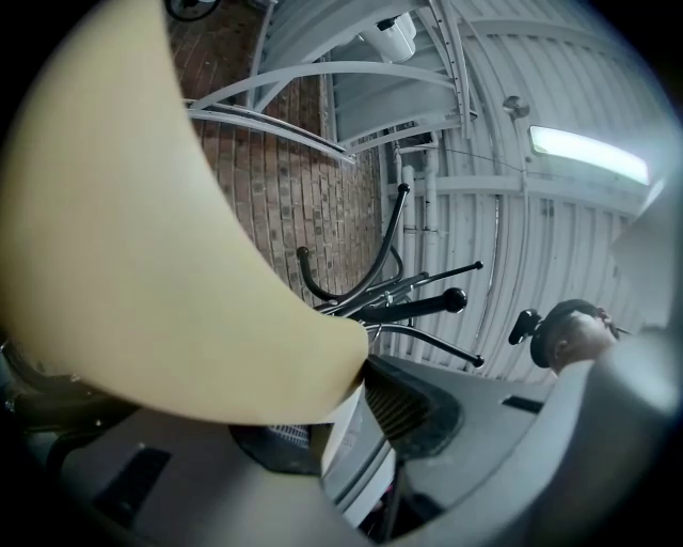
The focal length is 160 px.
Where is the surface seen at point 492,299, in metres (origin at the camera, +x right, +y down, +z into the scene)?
(1.389, 0.244, 1.170)

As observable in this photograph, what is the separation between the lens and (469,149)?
1.02m

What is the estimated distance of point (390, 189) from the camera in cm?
134.7

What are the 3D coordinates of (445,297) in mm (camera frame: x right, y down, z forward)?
(86, 20, 121)

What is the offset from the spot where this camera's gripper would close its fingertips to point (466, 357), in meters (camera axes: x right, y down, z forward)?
(0.204, 0.091, 0.108)

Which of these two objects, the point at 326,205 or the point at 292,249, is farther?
the point at 326,205

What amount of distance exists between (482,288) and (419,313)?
5.430 feet

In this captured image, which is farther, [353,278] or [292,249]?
[353,278]

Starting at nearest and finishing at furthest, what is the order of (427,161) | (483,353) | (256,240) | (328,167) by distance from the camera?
(256,240)
(328,167)
(427,161)
(483,353)

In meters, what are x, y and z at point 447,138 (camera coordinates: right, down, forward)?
(0.991, -1.284, 1.095)

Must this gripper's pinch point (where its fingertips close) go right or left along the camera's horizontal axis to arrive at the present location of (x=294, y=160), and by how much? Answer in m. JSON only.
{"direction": "left", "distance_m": 0.234}

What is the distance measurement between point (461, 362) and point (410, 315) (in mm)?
2071

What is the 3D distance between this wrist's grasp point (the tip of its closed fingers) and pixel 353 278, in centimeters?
100.6

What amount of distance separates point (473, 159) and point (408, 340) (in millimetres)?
1836

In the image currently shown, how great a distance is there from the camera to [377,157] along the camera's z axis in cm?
119.9

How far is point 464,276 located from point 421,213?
736mm

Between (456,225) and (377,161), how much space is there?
3.027 ft

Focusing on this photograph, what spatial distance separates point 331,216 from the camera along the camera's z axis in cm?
87.2

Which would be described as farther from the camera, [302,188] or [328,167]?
[328,167]

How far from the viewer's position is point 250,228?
0.54 metres

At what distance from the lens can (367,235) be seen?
1195mm

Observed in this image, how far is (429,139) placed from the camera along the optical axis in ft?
3.17

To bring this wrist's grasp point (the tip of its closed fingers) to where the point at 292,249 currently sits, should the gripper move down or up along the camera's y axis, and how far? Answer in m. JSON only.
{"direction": "up", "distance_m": 0.162}

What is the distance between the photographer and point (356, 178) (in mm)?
1019

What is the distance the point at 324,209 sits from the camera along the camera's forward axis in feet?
2.72

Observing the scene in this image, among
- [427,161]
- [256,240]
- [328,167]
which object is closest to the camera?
[256,240]

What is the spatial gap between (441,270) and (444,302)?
159.4 centimetres
